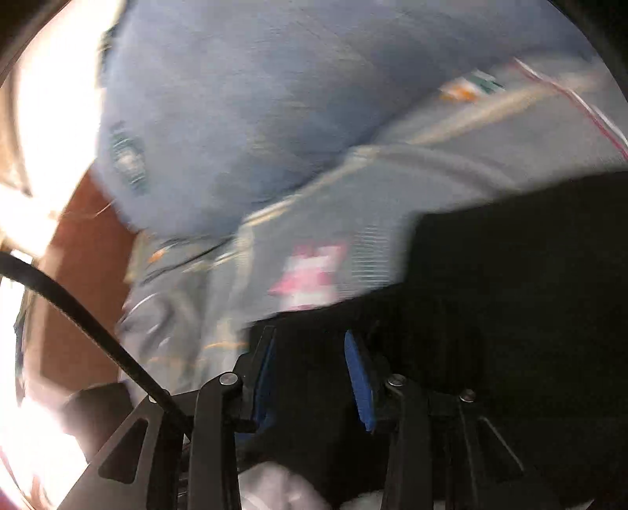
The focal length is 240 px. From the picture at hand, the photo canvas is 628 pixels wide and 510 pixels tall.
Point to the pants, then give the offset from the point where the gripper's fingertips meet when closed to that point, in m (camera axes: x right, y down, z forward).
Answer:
[491,294], offset (0.080, -0.025, -0.044)

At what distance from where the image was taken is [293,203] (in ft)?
0.92

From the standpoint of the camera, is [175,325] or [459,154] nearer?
[459,154]

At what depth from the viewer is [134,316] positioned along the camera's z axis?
423 millimetres

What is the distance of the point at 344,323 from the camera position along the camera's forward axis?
133 mm

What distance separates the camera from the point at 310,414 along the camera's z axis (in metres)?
0.12

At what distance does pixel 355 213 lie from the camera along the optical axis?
0.603ft

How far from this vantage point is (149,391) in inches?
1.99

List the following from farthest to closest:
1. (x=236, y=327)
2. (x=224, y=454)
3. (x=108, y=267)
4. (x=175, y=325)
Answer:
(x=108, y=267) > (x=175, y=325) > (x=236, y=327) > (x=224, y=454)

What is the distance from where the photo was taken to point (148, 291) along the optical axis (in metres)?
0.43

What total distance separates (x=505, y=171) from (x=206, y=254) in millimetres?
493

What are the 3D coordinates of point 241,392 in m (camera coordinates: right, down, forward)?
(-0.023, 0.042, 0.071)

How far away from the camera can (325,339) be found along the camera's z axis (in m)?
0.14

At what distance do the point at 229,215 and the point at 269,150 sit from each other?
6.25 inches

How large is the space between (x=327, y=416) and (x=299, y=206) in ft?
0.71

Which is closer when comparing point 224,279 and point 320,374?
point 320,374

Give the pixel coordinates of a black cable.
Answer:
(79, 314)

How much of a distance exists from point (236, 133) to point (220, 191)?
0.363ft

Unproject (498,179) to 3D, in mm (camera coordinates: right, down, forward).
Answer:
(104, -49, 96)
